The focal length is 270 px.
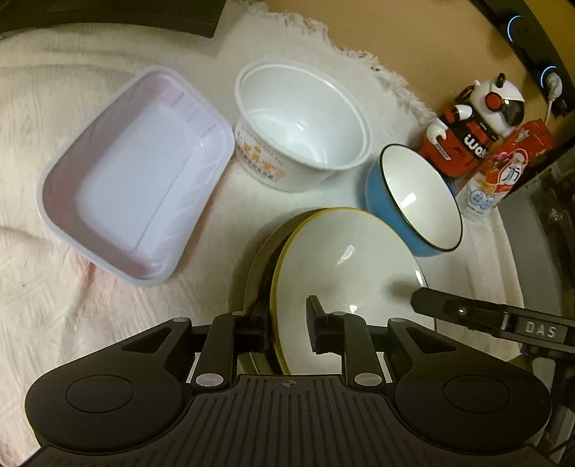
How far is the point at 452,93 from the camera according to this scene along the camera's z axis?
0.369m

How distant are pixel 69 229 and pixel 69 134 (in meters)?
0.104

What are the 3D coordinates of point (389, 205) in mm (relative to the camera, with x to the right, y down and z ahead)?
(96, -29, 244)

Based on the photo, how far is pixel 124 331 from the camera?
16.2 cm

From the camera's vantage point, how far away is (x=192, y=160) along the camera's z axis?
9.39 inches

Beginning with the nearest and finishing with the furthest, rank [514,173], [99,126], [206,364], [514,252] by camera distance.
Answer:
[206,364], [99,126], [514,173], [514,252]

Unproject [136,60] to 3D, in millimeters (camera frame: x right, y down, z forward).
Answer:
(-172, -198, 220)

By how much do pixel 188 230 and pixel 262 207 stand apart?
0.087 m

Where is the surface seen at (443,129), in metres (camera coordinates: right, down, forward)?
(0.231, -0.160, 0.331)

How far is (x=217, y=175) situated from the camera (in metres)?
0.228

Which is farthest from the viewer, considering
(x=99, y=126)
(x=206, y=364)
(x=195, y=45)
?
(x=195, y=45)

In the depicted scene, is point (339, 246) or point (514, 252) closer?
point (339, 246)

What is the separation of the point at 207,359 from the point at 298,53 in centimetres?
36.5

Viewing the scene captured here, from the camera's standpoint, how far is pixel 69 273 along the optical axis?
152 mm

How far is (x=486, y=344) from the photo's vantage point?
0.325 meters

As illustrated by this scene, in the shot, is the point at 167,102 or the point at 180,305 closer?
the point at 180,305

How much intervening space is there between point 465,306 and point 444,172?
0.326m

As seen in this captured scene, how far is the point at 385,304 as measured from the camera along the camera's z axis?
0.201 metres

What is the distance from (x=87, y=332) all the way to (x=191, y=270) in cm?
10.1

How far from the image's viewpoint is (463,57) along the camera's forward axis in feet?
0.996

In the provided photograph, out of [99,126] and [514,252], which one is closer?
[99,126]

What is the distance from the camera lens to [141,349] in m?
0.072

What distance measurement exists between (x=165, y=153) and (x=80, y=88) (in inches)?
5.02
